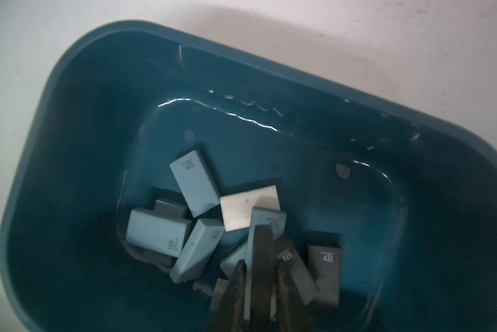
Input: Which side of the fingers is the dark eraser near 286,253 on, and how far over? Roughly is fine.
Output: Right: 2 cm
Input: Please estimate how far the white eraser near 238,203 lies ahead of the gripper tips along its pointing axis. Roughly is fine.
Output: 5 cm
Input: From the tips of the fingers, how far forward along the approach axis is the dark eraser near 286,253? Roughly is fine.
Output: 2 cm
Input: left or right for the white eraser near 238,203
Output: Left
